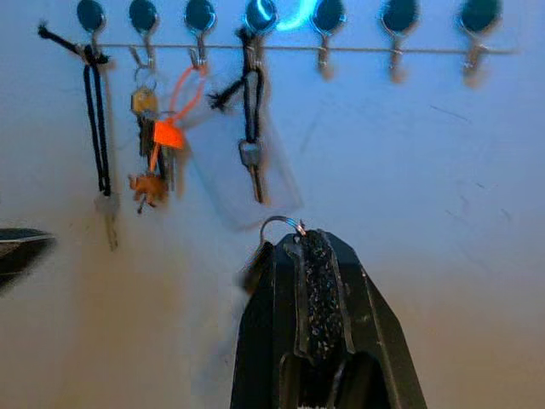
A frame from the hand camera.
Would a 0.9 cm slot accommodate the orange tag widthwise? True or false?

false

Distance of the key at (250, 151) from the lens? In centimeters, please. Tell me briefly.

The estimated depth of the key at (250, 151) from the camera is 23.5 cm.

